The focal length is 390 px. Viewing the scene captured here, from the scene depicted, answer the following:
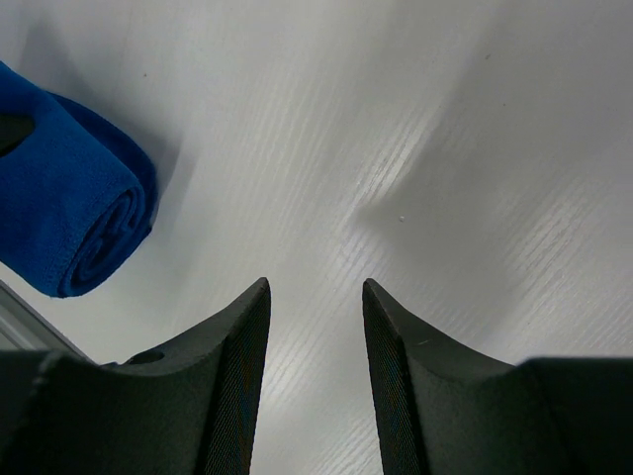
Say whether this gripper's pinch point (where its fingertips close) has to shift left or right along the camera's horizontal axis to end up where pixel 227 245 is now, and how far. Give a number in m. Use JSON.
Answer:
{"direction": "left", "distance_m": 0.054}

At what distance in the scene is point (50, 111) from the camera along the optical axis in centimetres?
21.1

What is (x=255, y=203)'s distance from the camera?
8.52 inches

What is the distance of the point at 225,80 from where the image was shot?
0.205m

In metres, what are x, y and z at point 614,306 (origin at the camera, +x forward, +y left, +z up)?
(0.159, -0.124, -0.029)

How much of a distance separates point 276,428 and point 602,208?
0.738 feet

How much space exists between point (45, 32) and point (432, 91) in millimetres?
252

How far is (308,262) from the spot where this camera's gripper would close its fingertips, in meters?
0.063

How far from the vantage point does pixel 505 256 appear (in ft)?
0.562

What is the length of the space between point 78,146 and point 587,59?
23.9 centimetres

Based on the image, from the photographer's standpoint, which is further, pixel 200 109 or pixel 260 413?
pixel 260 413

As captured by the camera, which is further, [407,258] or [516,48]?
[407,258]

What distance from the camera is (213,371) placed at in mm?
69

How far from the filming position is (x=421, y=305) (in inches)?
7.57

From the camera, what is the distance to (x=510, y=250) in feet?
0.557

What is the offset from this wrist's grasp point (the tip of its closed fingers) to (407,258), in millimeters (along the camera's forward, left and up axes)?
(40, -45, 6)

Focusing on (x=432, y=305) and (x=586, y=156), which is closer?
(x=586, y=156)

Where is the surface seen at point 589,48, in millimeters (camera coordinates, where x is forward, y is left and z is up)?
(142, -101, 71)

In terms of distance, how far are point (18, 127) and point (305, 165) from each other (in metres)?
0.156

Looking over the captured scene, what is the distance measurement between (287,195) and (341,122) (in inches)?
1.91

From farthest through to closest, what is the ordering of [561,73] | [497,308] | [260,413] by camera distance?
[260,413] > [497,308] > [561,73]

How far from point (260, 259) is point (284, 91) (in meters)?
0.094

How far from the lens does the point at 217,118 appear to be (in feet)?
0.697

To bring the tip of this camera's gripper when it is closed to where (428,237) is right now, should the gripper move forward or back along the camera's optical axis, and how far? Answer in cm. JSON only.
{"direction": "forward", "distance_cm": 3.4}

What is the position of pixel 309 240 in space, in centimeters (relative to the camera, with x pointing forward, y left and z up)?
(20.9, 0.6, -0.2)

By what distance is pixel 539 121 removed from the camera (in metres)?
0.154

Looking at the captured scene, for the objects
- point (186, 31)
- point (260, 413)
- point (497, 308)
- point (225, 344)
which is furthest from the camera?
point (260, 413)
